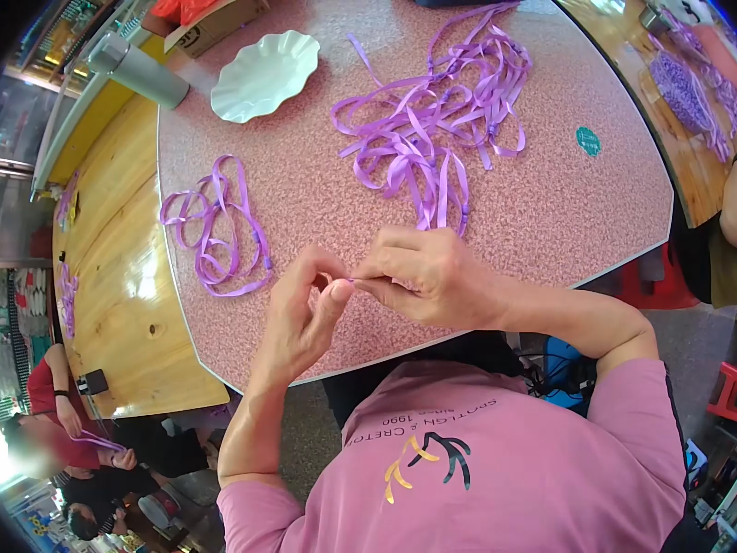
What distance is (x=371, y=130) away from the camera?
32.7 centimetres

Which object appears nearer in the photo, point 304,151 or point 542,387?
point 304,151

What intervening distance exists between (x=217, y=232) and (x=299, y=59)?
296 mm

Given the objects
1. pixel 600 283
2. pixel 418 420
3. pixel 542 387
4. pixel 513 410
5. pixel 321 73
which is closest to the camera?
pixel 513 410

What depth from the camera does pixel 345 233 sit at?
1.116 feet

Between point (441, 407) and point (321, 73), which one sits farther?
point (321, 73)

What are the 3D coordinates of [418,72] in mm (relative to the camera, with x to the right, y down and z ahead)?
(66, -289, 319)

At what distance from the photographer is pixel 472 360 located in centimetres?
42.1

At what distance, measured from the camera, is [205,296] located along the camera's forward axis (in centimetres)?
37.6

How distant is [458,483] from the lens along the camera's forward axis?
17.2cm

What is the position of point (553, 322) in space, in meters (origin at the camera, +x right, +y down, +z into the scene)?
(0.177, 0.042, 0.226)

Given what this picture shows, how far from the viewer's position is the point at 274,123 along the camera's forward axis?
354 mm

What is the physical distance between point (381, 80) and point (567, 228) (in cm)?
31.9

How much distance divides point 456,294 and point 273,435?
26.7 centimetres

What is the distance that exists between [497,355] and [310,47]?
579 mm

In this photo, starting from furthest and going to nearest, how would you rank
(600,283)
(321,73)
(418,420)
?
(600,283), (321,73), (418,420)

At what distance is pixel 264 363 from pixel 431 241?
18.3cm

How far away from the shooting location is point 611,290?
0.870 metres

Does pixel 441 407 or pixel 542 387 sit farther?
pixel 542 387

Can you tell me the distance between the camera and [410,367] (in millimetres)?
436

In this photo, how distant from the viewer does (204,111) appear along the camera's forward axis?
37.5 centimetres

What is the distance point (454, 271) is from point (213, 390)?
0.480 meters

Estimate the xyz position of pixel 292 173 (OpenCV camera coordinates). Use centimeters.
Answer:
(-10.2, -13.8, 35.1)
